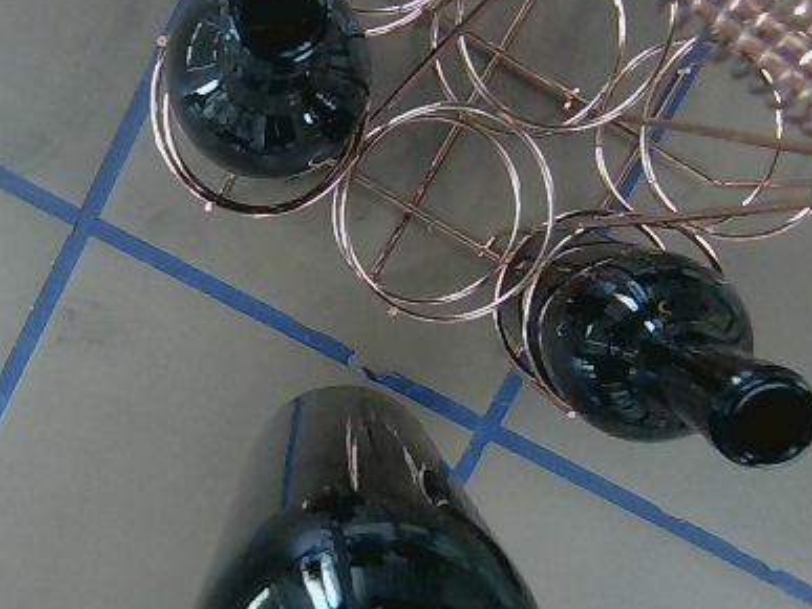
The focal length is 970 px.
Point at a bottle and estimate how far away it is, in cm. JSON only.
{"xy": [267, 49], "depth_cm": 24.1}
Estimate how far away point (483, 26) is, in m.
0.482
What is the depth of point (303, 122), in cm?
31.9
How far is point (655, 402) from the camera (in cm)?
32.5
